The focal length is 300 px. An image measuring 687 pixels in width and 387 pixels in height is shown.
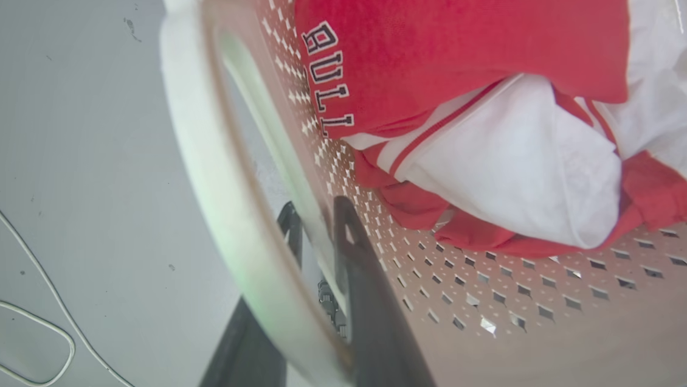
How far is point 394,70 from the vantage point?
12.7cm

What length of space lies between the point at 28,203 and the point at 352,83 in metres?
0.682

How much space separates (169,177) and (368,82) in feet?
1.542

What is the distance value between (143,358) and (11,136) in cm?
46.7

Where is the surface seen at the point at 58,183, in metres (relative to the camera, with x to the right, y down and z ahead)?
(-0.507, -0.017, 0.486)

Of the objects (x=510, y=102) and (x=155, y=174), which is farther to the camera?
(x=155, y=174)

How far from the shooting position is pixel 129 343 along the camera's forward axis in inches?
20.90

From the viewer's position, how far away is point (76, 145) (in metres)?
0.473

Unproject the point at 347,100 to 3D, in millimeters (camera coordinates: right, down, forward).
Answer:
(2, -45, 143)

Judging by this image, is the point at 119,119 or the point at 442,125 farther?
the point at 119,119

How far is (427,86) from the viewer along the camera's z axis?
12.6cm

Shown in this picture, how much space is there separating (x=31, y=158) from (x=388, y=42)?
668mm

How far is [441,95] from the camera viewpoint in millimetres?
128

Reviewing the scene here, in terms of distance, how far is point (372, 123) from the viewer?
0.466ft

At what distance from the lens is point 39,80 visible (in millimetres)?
444

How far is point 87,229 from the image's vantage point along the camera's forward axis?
505 millimetres

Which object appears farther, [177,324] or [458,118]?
[177,324]
